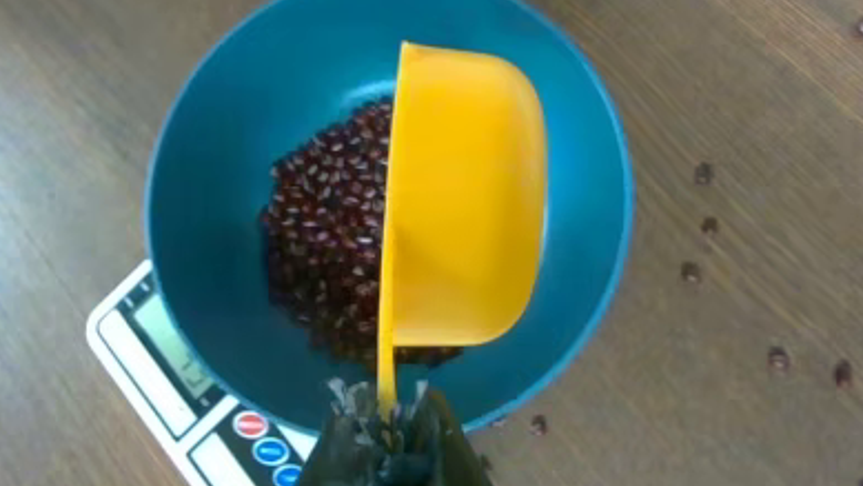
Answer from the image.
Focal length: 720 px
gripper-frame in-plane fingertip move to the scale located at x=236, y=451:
Left by 74 millimetres and down by 174 millimetres
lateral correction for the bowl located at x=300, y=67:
Left
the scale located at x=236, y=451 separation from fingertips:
246 millimetres
